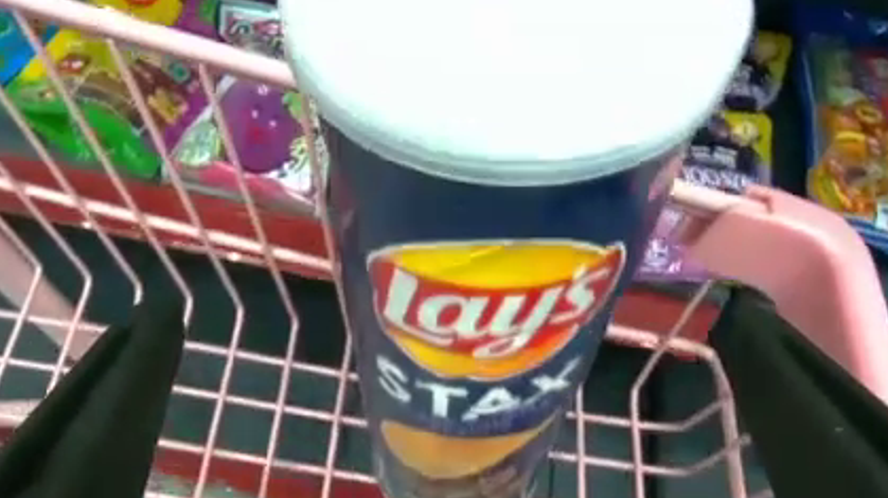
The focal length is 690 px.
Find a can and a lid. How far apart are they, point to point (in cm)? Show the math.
Can: at (499, 183), depth ≈ 9.9 cm
Lid: at (509, 70), depth ≈ 9.9 cm
Gap in the image plane ≈ 1.7 cm
Depth gap = 9.9 − 9.9 = 0.0 cm
Distance = √(gap in the image plane² + depth gap²) = √(1.7² + 0.0²) = 1.7 cm
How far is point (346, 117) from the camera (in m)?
0.10
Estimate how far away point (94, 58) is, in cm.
45.3
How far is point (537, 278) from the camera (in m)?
0.12
